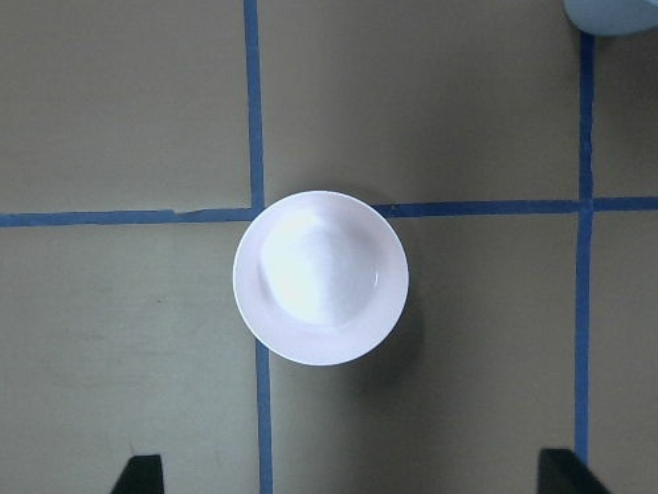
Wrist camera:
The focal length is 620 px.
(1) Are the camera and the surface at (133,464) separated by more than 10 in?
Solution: no
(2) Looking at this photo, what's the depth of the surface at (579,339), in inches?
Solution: 18.3
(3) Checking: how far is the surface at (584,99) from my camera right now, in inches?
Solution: 17.5
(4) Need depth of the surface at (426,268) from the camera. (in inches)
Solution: 18.1
